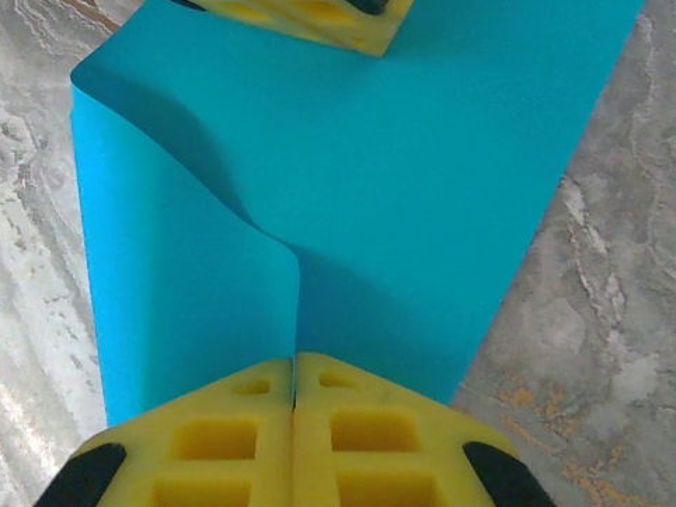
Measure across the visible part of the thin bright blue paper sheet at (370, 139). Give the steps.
True size ≈ 10.2 cm
Edge pixels: (78, 159), (583, 126)
Apparent size = √((583 − 78)² + (159 − 126)²) = 506 px
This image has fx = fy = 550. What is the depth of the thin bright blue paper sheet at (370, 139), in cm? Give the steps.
Depth = focal length × true size / apparent size = 550 × 10.2 / 506 = 11.1 cm
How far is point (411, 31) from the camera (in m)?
0.112
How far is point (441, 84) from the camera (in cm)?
10.8
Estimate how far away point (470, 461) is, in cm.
6.0
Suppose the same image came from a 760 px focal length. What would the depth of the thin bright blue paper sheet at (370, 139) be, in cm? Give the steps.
Depth = focal length × true size / apparent size = 760 × 10.2 / 506 = 15.3 cm
